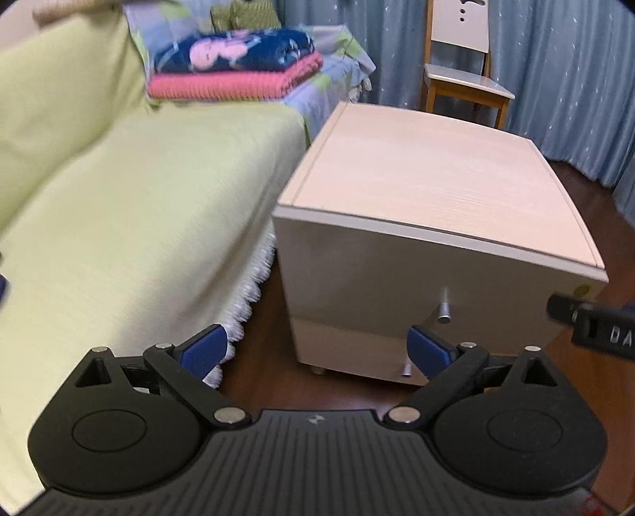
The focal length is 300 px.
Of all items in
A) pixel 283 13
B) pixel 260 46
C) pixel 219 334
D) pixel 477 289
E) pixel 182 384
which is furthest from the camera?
pixel 283 13

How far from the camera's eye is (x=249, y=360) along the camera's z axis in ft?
2.116

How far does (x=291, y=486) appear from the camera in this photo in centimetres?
4.0

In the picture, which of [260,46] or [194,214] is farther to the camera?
[260,46]

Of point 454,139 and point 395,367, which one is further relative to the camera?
point 395,367

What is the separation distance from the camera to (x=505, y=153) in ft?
1.296

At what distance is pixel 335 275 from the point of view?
0.338 meters

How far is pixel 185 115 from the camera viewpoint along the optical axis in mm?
692

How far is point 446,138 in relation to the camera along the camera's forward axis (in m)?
0.413

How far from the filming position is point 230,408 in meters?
0.062

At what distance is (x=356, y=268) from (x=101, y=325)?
313 mm

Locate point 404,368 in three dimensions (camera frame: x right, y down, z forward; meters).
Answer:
(0.145, 0.188, 0.466)

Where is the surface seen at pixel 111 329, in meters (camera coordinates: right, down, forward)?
(-0.249, 0.085, 0.284)

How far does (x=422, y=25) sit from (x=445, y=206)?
1.479 meters

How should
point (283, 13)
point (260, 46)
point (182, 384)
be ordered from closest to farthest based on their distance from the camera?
point (182, 384), point (260, 46), point (283, 13)

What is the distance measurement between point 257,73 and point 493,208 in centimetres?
73.4

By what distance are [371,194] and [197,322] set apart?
344 millimetres

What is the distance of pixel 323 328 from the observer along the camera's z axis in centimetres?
43.9

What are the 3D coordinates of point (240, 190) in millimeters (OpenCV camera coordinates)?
(-141, -120, 507)

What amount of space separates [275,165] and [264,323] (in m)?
0.375

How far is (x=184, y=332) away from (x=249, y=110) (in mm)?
566

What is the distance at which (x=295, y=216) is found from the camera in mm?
293

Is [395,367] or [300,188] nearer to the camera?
[300,188]
